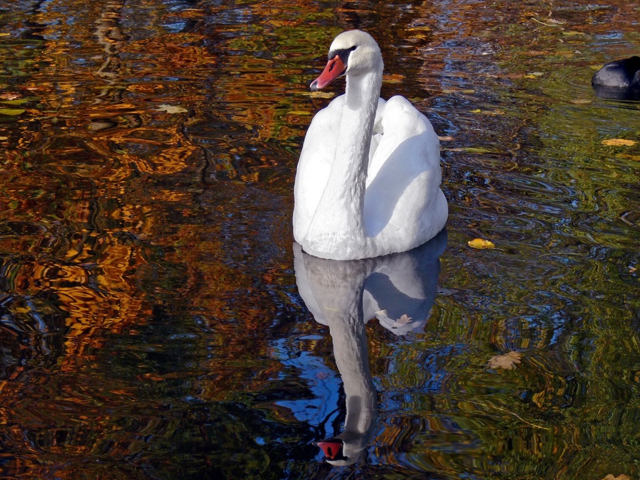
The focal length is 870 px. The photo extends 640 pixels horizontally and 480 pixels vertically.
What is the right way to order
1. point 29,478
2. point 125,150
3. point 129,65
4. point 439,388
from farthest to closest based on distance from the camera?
1. point 129,65
2. point 125,150
3. point 439,388
4. point 29,478

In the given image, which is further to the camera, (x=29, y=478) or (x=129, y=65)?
(x=129, y=65)

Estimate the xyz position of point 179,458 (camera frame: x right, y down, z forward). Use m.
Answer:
(-0.58, 0.90, 3.59)

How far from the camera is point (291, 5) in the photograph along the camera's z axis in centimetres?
1415

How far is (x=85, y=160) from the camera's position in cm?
732

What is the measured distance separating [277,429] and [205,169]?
3.70 meters

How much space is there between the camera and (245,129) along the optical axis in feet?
26.7

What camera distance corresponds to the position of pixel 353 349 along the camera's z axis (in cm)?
451

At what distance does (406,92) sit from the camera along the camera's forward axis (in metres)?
9.36

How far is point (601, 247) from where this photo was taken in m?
5.76

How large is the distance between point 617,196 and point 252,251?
2904 millimetres

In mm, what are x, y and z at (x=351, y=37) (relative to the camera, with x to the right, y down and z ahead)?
(190, -1219, 5207)

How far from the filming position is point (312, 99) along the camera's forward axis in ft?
30.1

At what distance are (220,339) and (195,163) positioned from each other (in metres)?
3.01

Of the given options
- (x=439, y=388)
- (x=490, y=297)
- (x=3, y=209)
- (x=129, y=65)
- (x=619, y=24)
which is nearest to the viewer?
(x=439, y=388)

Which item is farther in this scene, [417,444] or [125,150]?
[125,150]

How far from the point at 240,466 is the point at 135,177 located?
3873 millimetres

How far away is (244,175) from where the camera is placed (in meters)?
7.00

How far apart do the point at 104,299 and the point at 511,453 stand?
2487 millimetres

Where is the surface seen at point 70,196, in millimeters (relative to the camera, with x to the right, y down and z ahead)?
(-1880, -328, 6539)

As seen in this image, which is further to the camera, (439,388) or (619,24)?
(619,24)

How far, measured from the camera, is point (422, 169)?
584 centimetres

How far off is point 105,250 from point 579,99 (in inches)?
224
